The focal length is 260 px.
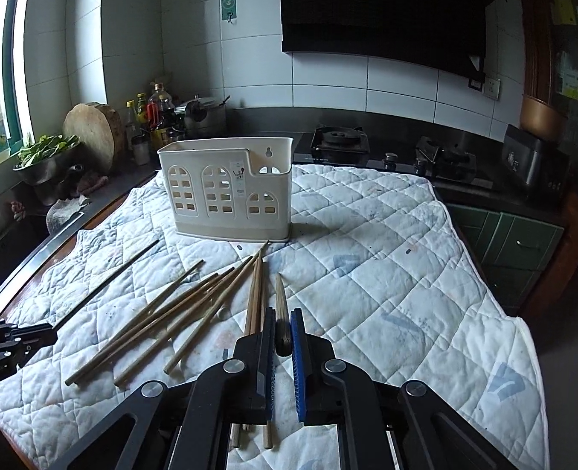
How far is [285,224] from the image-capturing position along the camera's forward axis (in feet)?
1.260

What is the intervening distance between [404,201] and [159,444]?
0.551 meters

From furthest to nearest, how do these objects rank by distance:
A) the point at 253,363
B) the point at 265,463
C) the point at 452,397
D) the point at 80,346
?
the point at 80,346 → the point at 452,397 → the point at 265,463 → the point at 253,363

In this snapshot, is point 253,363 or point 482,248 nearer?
point 253,363

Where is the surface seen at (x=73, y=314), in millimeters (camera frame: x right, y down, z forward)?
(-292, 104, 254)

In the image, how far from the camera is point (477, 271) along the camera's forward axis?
33.6cm

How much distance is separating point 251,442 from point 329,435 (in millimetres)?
64

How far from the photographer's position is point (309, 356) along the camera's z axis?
0.279 ft

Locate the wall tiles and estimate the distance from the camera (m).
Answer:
(323, 80), 1.011 m

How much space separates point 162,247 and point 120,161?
630 mm

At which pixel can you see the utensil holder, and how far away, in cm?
(229, 192), 35.3 cm

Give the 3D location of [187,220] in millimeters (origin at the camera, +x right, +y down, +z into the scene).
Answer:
(-160, -24, 394)

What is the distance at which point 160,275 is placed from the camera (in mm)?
327

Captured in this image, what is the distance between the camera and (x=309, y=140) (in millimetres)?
986

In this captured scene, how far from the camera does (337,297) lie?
0.983 feet

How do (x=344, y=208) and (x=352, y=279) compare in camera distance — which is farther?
(x=344, y=208)

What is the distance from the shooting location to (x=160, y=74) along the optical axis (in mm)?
1022

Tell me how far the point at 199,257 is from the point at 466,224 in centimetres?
76.1

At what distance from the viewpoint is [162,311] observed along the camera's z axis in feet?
0.883
